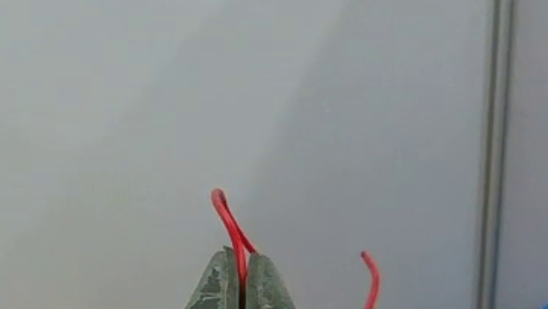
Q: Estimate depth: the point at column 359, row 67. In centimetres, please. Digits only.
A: 78.1
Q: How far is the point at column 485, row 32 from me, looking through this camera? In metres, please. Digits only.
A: 0.950
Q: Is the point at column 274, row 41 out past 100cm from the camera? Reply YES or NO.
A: NO.
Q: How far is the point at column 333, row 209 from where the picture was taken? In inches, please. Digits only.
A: 31.8
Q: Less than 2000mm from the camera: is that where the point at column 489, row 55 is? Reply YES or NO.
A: YES.
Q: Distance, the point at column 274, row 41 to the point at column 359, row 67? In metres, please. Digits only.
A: 0.142
